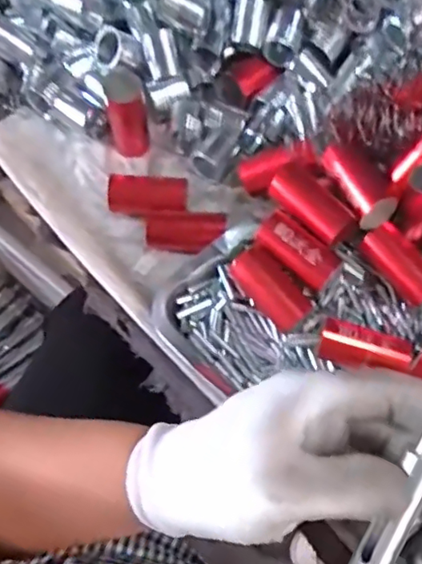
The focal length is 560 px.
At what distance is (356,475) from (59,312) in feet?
1.439

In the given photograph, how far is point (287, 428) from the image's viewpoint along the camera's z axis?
232 mm

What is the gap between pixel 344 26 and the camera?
0.478 meters

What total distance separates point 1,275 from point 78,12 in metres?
0.665

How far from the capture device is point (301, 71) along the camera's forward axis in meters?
0.489

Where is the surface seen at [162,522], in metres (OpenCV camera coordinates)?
(-0.021, 0.107, 0.238)

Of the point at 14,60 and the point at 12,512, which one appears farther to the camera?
the point at 14,60

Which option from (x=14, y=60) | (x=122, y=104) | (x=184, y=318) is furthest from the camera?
(x=14, y=60)

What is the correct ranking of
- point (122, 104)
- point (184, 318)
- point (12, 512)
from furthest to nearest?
point (122, 104), point (184, 318), point (12, 512)

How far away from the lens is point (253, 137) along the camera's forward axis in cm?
48.1

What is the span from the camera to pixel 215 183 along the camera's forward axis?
1.574 feet

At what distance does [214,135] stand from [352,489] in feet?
1.103

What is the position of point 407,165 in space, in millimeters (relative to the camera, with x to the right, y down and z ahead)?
(141, -82, 412)

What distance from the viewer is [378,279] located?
0.415 meters

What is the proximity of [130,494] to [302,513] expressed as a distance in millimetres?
80

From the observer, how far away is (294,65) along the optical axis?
0.488m

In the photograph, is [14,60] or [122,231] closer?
[122,231]

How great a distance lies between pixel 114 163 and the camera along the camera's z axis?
495 millimetres

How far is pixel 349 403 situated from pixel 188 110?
0.325 meters

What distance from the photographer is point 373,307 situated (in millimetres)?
401

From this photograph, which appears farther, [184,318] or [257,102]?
[257,102]

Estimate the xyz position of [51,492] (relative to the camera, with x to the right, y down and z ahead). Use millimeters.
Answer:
(-86, 114, 296)

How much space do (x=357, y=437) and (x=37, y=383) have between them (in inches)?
16.84
